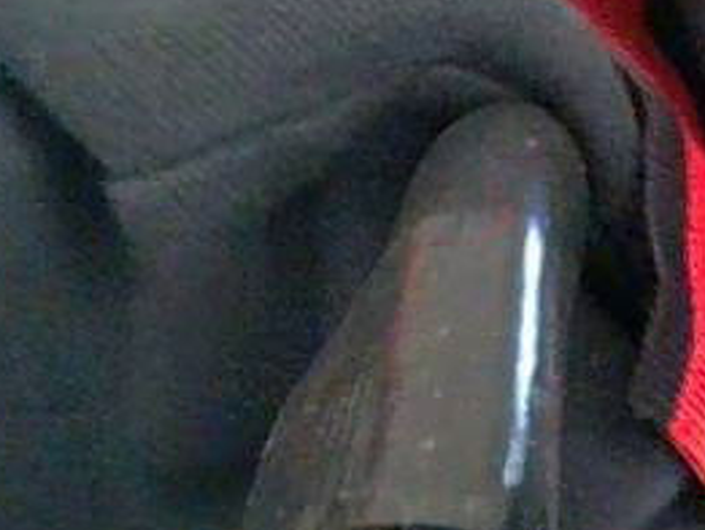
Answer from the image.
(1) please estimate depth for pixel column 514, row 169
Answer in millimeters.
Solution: roughly 82 mm
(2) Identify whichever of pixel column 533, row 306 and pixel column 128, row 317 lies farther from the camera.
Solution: pixel column 128, row 317
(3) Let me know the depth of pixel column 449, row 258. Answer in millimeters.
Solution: roughly 71 mm
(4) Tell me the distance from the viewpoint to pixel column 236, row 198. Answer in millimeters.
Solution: roughly 95 mm
